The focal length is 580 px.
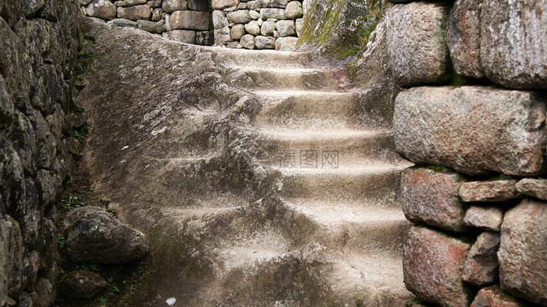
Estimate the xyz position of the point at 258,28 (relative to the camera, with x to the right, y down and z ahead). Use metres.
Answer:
(-0.25, -2.12, 9.84)

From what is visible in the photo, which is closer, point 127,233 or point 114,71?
point 127,233

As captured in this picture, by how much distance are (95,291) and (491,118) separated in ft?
8.30

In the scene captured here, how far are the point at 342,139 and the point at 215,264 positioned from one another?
1.36 m

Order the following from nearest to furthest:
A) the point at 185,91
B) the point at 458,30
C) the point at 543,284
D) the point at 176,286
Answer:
the point at 543,284 < the point at 458,30 < the point at 176,286 < the point at 185,91

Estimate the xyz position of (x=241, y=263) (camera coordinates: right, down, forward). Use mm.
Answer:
(-198, 689, 3595)

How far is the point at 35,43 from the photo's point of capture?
11.5 feet

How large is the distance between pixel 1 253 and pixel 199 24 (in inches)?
373

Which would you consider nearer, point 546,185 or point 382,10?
point 546,185

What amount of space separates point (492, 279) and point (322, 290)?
1113 millimetres

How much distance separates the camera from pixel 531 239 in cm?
200

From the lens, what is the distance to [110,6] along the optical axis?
1112 centimetres

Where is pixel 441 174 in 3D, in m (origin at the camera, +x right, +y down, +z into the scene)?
(0.72, 0.09, 2.47)

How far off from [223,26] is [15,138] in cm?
781

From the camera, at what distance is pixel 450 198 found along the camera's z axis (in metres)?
2.41

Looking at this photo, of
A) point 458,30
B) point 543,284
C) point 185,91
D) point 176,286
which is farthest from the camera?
point 185,91

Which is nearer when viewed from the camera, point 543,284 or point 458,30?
point 543,284

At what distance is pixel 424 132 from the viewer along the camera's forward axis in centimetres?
252

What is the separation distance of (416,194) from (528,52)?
85 centimetres

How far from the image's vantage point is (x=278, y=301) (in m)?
3.33

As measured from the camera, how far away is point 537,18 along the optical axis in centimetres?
196

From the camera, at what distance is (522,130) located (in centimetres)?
206

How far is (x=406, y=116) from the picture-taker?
2629 millimetres
